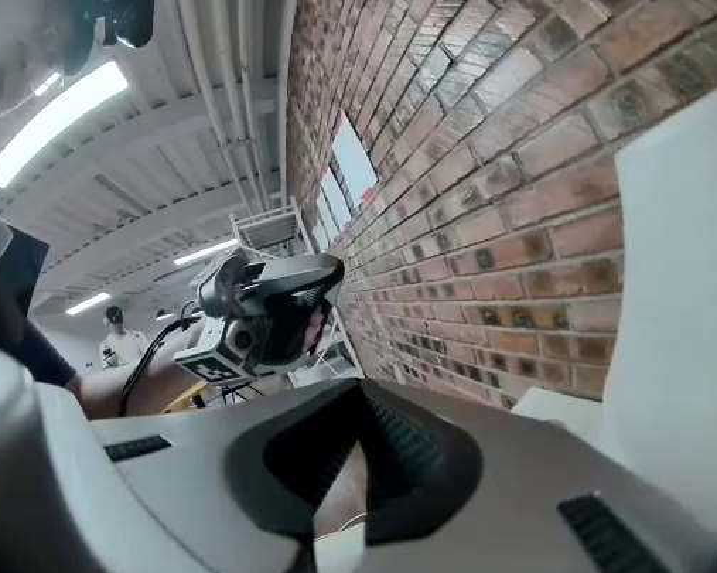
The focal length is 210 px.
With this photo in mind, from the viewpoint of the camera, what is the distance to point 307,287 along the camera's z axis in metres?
0.191

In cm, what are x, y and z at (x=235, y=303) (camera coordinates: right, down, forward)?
(-11.6, 1.7, 18.6)

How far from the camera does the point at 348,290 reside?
53.27 inches

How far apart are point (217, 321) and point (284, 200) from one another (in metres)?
2.917

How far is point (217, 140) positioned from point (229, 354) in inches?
102.89

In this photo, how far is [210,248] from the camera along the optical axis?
3.113m

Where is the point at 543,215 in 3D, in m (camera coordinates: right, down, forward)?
(0.269, -0.098, 0.239)

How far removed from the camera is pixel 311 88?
706 millimetres

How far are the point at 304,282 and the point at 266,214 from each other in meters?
1.830

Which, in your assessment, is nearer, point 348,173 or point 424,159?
point 424,159

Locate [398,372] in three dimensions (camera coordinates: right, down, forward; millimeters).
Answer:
(206, 455, 1078)

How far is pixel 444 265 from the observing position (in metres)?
0.484

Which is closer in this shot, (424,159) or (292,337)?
(292,337)

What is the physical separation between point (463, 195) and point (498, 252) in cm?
12.5

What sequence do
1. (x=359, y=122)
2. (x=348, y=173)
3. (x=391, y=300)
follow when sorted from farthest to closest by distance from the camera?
1. (x=391, y=300)
2. (x=348, y=173)
3. (x=359, y=122)

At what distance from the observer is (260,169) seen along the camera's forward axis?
197.5 cm

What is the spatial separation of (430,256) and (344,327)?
1.498 meters

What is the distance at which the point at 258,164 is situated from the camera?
6.179 ft

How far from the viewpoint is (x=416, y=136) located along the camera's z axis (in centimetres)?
38.8

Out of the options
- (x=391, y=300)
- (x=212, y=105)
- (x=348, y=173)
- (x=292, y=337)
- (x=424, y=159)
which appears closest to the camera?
(x=292, y=337)

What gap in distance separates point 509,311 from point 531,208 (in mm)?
199

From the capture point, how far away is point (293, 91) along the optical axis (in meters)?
0.909

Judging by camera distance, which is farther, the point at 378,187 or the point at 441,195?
the point at 378,187
